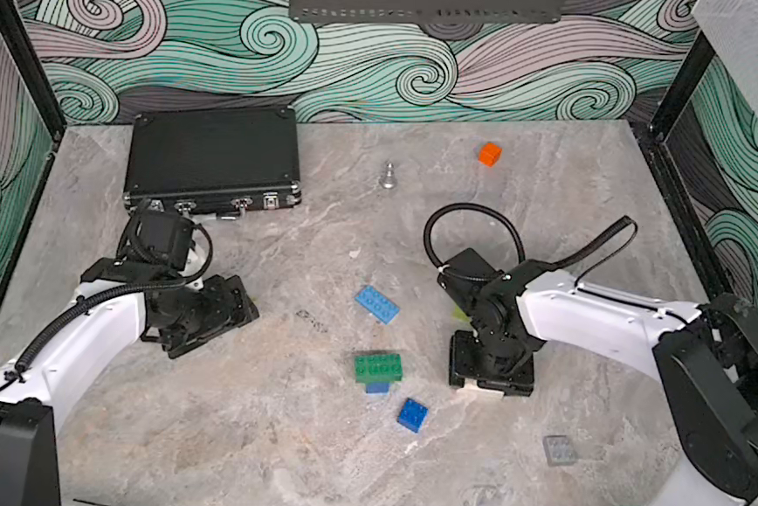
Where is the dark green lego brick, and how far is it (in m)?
(368, 369), 0.866 m
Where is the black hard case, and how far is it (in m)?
(257, 162), 1.105 m
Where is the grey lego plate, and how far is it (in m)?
(560, 449), 0.831 m
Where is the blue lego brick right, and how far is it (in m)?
(411, 414), 0.861 m
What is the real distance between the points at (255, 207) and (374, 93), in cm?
32.9
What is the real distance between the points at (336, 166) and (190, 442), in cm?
53.8
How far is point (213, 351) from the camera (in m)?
0.939
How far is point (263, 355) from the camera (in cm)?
93.8
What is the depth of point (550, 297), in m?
0.629
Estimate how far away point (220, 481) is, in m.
0.825
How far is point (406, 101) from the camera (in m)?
1.249
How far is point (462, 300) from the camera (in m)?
0.778
